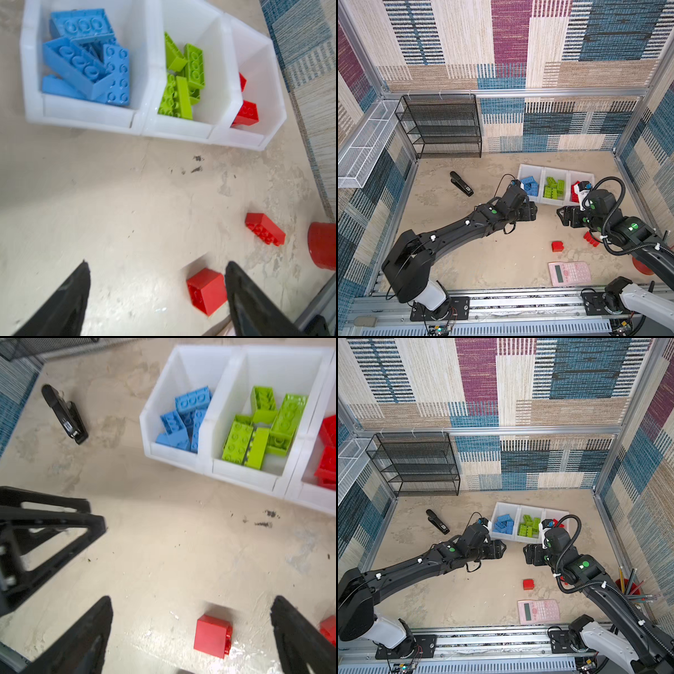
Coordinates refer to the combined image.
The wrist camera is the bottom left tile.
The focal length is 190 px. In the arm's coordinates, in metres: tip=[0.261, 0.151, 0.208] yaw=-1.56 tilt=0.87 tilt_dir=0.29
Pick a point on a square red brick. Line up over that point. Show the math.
Square red brick: at (213, 636)
Going straight down, the gripper lands at: (234, 590)
Gap right in the picture ≈ -0.027 m
Gap up in the picture ≈ -0.048 m
Picture right, in the arm's axes = (cos(yaw), sin(yaw)) = (cos(-1.56), sin(-1.56)) = (0.011, -1.000)
Picture up, in the arm's axes = (-sin(yaw), cos(yaw)) = (1.000, 0.011)
Move = gap right × picture right + gap up × picture up = -0.027 × (0.011, -1.000) + (-0.048) × (1.000, 0.011) = (-0.048, 0.026) m
Goal = tip + move = (0.261, 0.151) + (-0.048, 0.026) = (0.213, 0.177) m
Length of the move = √((-0.048)² + 0.026²) = 0.055 m
Lined up before moving (within 0.02 m)? 0.055 ≥ 0.02, so no
